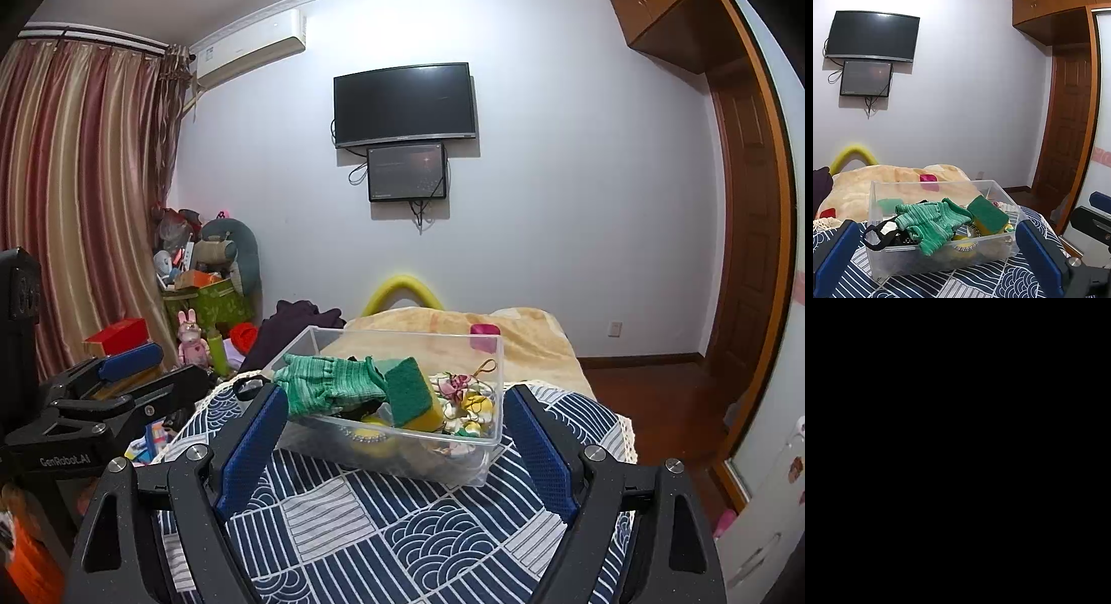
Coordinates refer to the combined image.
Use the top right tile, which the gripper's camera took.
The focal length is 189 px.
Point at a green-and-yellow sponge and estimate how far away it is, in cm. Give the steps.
Pixel: (987, 215)
Opposite edges: (977, 228), (995, 206)
Apparent size = √((995 − 977)² + (228 − 206)²) = 28 px
Real size ≈ 4.3 cm
Depth = focal length × real size / apparent size = 189 × 4.3 / 28 = 29.0 cm
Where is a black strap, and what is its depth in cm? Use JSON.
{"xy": [873, 237], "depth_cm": 21.7}
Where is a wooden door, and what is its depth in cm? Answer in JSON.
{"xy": [1066, 117], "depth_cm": 175.9}
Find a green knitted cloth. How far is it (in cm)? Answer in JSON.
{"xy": [932, 223], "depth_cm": 22.6}
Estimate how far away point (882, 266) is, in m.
0.22
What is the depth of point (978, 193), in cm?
39.6
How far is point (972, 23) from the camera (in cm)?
145.3
